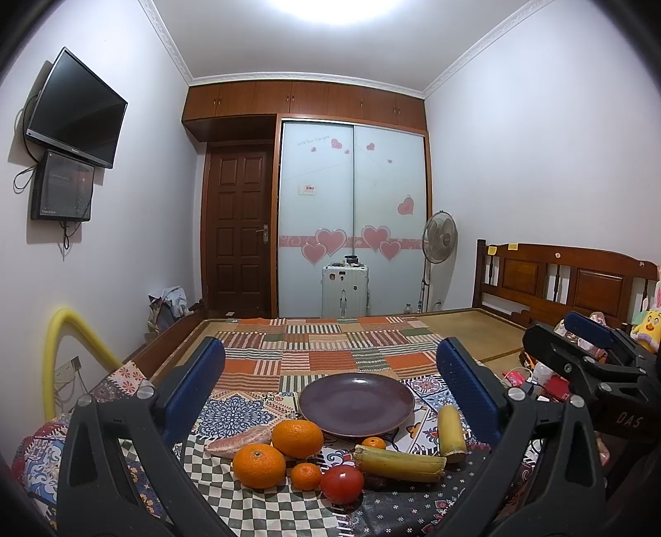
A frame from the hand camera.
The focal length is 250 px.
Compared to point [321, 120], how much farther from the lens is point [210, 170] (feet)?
~1.6 ft
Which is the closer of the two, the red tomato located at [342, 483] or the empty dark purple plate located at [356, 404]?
the red tomato
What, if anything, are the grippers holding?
The grippers are open and don't appear to be holding anything.
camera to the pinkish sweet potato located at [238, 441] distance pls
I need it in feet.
~0.9 ft
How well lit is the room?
The room is brightly lit by a light on the ceiling.
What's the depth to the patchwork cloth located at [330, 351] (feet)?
~3.5 ft
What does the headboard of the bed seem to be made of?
Dark brown wood
